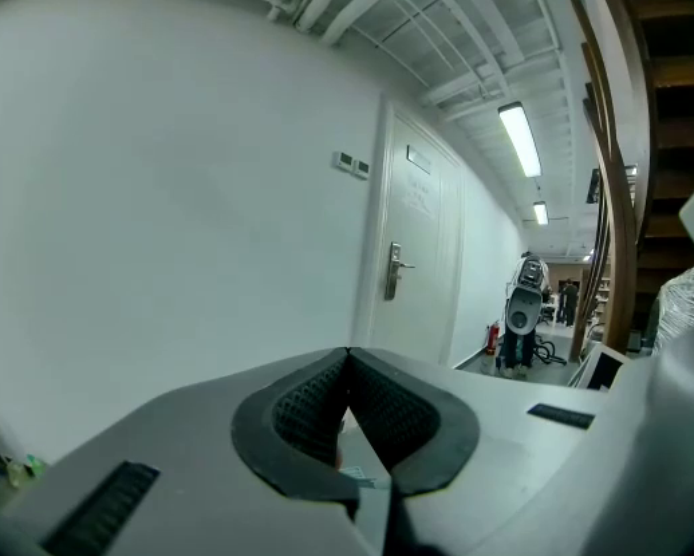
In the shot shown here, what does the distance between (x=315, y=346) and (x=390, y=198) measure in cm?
102.8

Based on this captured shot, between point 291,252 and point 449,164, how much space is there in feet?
6.092

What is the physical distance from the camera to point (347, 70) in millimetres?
947

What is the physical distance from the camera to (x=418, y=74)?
1161 mm

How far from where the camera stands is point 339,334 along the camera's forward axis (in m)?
1.137

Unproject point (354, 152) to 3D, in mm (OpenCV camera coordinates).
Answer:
(44, -746, 1059)

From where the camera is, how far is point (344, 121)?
992 millimetres

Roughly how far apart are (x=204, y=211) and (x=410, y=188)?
1336mm

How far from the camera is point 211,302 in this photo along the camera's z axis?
2.393 ft

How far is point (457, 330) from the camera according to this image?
6.816ft

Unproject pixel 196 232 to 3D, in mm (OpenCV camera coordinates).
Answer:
(-587, -163, 666)

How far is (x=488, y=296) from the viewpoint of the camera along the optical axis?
2.683 m

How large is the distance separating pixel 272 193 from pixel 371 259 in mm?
672

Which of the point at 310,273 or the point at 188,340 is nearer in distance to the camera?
the point at 188,340

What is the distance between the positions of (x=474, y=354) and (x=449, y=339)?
1.112m

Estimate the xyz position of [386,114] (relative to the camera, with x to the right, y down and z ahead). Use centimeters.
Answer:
(28.9, -117.0, 116.4)

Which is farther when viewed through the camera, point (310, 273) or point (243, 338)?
point (310, 273)

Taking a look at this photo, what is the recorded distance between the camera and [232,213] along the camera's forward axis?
74.0 centimetres

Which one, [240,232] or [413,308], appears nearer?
[240,232]

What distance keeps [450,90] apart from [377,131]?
89.7cm

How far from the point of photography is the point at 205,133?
61.1cm
